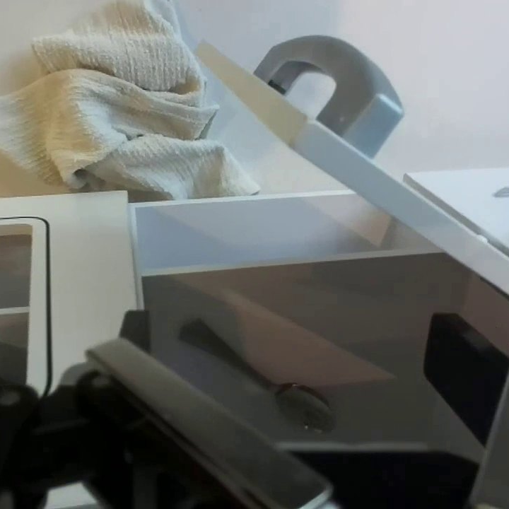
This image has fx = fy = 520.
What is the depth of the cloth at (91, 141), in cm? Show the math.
True size ≈ 16.4 cm
Edges: (29, 171), (203, 88)
Apparent size = sqrt((203 - 29)^2 + (171 - 88)^2) = 193 px
Depth = focal length * true size / apparent size = 520 * 16.4 / 193 = 44.2 cm
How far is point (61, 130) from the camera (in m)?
0.422
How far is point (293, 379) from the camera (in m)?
0.392
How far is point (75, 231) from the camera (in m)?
0.369
